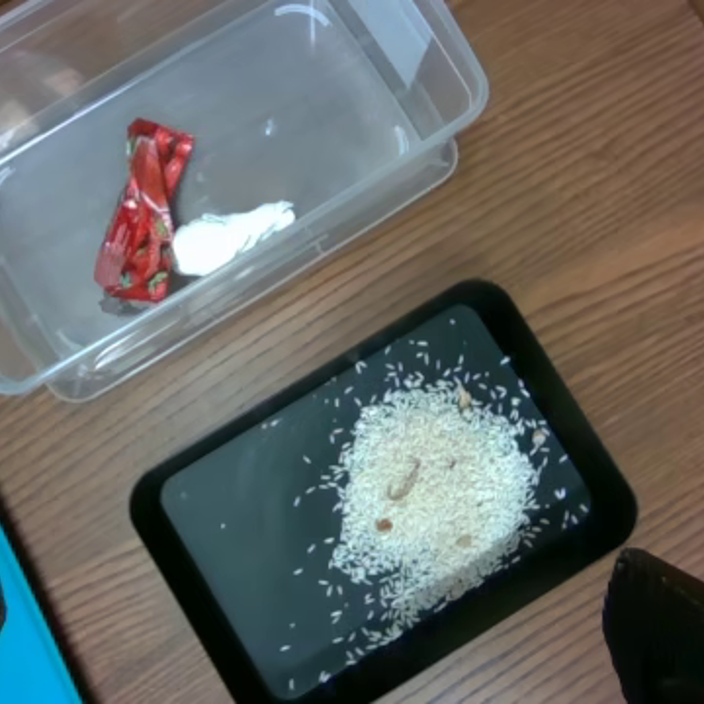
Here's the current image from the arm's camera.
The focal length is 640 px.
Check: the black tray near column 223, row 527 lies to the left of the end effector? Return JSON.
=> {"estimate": true}
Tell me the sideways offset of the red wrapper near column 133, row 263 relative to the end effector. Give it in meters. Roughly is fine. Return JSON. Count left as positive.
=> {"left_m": 0.11}
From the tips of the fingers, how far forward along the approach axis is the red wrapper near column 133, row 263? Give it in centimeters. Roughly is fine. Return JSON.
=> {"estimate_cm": 31}
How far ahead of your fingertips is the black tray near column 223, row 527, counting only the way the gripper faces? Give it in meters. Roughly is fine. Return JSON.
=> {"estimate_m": 0.26}
